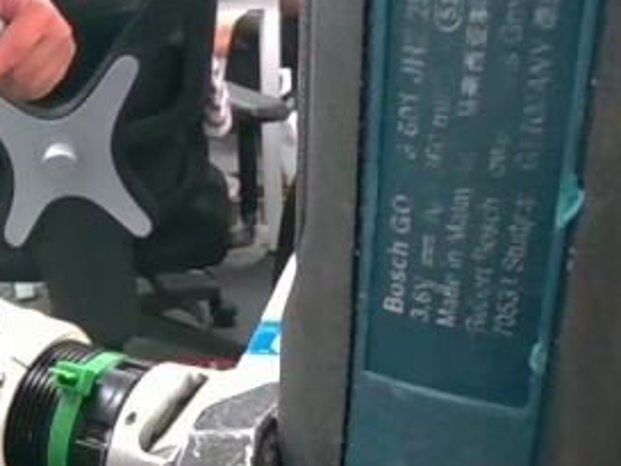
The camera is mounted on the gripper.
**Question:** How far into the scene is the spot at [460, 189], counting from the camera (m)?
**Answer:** 0.06 meters

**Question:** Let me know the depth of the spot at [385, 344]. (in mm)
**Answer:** 64 millimeters

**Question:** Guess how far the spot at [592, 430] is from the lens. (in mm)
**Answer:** 61 millimeters

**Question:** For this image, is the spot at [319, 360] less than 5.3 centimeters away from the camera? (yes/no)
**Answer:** No

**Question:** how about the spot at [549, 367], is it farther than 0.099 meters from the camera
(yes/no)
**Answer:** No

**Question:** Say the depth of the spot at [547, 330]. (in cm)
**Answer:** 6 centimeters

